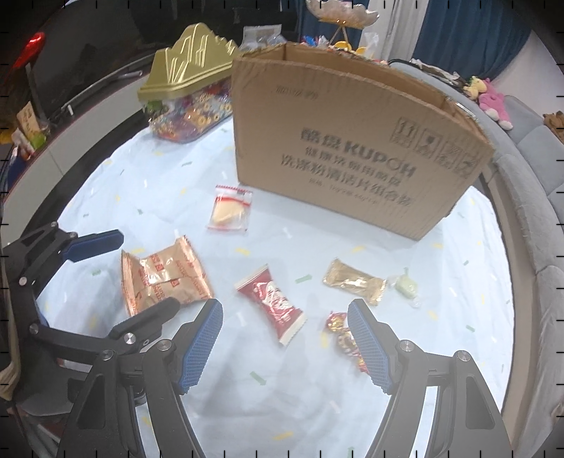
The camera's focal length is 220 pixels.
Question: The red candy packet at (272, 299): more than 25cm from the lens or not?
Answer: No

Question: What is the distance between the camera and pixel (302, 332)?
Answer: 17cm

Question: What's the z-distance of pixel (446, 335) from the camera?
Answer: 17cm

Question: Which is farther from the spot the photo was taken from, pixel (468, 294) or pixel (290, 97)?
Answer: Pixel (468, 294)

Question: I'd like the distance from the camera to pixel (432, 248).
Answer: 23cm

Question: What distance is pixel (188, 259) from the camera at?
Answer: 18cm

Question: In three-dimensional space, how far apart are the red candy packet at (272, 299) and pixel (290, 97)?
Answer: 16cm

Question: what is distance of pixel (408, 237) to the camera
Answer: 23cm

